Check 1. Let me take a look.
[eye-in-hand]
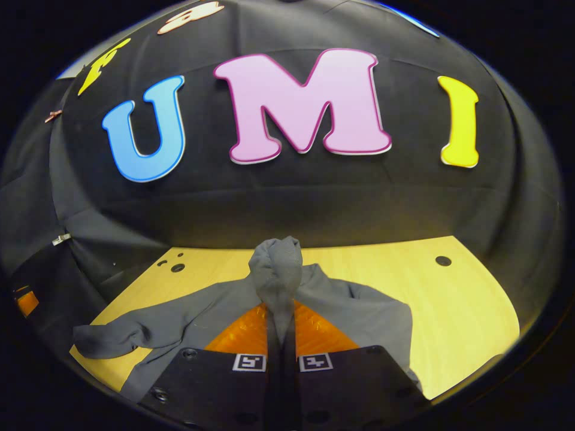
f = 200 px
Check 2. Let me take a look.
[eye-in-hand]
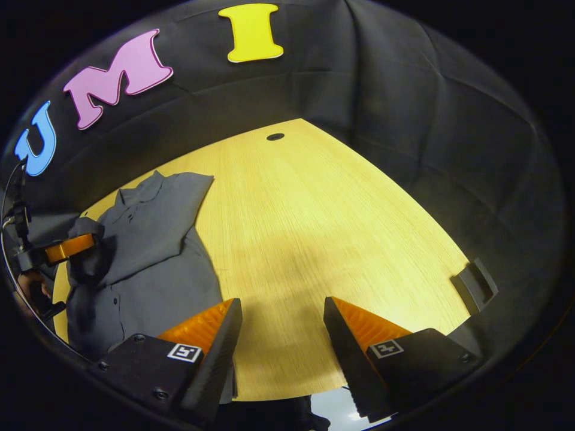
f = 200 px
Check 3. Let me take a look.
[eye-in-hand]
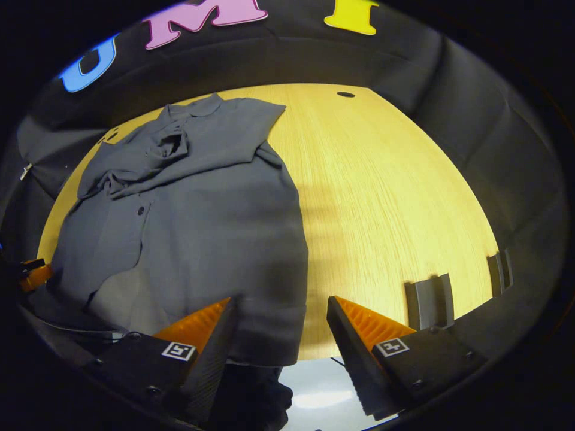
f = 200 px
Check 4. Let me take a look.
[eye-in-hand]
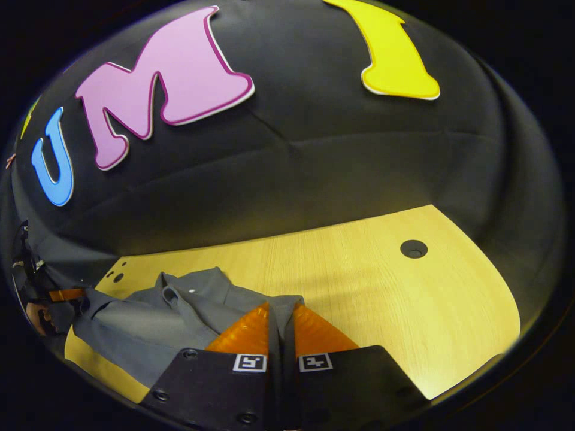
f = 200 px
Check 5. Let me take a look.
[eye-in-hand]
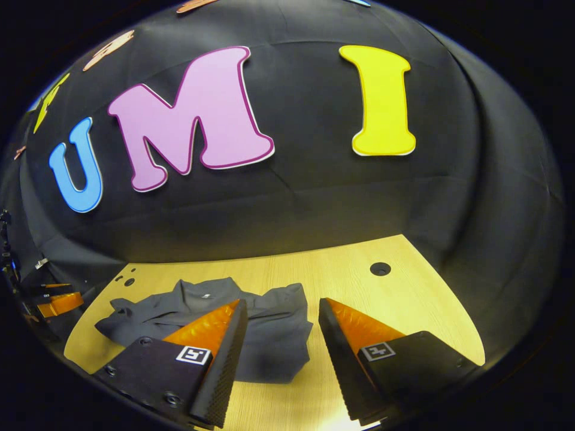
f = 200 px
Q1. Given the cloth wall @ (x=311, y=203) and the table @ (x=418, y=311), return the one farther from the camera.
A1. cloth wall

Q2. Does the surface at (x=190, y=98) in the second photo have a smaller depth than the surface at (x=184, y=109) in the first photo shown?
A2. No.

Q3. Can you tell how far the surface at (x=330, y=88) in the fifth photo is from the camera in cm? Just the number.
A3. 27.7

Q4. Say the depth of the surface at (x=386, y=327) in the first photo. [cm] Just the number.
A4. 25.9

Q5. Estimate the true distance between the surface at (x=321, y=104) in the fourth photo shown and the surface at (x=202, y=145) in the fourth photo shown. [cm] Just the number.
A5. 19.4

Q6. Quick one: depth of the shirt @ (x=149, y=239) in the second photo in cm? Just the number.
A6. 28.9

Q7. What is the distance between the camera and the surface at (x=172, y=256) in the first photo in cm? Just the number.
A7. 63.2

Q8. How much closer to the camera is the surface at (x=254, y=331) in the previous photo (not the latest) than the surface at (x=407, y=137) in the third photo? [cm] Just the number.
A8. 21.6

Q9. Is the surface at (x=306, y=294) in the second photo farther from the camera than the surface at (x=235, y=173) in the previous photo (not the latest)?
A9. No.

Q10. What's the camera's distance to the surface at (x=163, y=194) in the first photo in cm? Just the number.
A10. 47.4

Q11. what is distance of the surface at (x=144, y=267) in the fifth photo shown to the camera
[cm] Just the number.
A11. 58.0

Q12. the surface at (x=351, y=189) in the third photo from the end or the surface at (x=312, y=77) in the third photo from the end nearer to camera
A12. surface at (x=351, y=189) in the third photo from the end

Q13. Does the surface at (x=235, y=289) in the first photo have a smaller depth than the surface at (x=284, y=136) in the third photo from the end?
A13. No.

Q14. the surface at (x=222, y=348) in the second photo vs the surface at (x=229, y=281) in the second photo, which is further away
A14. surface at (x=229, y=281) in the second photo

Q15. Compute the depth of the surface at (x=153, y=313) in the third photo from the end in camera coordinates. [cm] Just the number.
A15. 14.4

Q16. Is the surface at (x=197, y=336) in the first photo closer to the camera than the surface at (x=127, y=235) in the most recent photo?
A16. Yes.

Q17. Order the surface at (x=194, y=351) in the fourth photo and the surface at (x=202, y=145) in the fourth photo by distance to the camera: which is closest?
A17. surface at (x=194, y=351) in the fourth photo

